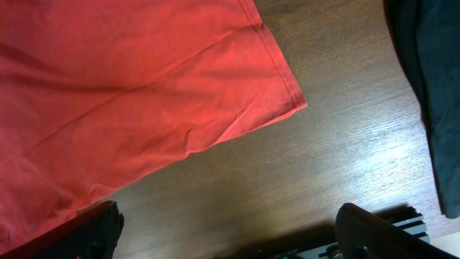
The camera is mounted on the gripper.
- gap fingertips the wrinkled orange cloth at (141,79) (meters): 0.28
